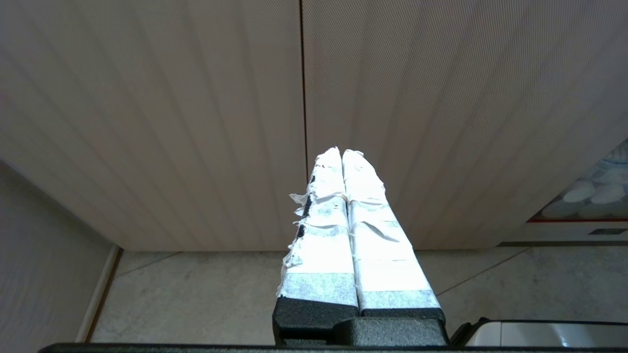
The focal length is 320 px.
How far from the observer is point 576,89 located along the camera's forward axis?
0.346 metres

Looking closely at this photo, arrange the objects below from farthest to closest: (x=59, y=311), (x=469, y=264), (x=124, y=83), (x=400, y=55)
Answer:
(x=469, y=264) → (x=59, y=311) → (x=124, y=83) → (x=400, y=55)

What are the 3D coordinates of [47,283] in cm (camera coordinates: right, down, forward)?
(-49.9, 18.9, 59.1)

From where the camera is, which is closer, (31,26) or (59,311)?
(31,26)

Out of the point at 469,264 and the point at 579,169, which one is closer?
the point at 579,169

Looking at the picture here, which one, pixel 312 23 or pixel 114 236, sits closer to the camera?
pixel 312 23

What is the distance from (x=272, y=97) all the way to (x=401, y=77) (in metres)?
0.138

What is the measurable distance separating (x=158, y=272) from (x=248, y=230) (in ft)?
0.989

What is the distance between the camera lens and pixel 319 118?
37.6 centimetres

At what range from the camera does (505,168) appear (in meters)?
0.471

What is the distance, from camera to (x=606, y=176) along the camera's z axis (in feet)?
1.942

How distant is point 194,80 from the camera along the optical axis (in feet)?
1.088

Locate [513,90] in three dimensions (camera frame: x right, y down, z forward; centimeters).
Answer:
(21.6, -10.0, 34.6)

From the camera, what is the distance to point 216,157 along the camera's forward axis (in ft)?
1.436

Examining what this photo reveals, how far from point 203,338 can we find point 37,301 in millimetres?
310

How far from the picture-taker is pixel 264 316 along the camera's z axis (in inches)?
27.96

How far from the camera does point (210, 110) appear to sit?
366 millimetres

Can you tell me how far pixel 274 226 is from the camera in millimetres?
628

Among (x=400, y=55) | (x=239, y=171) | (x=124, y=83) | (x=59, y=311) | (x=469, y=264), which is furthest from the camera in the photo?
(x=469, y=264)

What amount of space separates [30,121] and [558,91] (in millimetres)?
619

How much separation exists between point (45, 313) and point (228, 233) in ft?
1.166

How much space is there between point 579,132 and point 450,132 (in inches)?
6.60

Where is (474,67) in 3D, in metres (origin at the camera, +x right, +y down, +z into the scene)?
(0.160, -0.116, 0.320)
